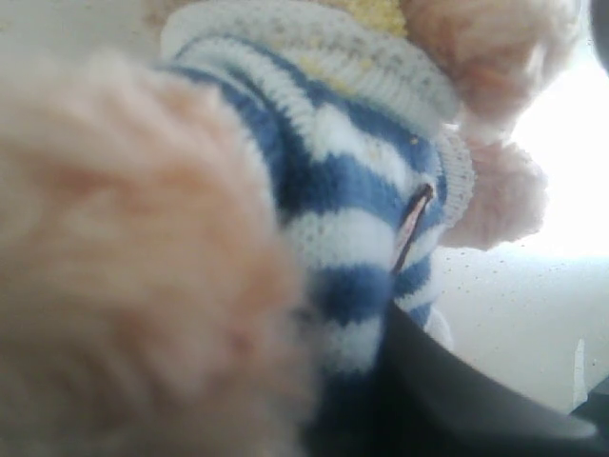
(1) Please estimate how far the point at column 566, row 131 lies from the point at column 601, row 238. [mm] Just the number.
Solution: 136
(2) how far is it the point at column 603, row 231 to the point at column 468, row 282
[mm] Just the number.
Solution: 276
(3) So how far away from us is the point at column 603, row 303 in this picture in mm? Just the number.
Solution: 530
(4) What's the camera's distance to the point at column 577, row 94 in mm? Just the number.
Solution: 541
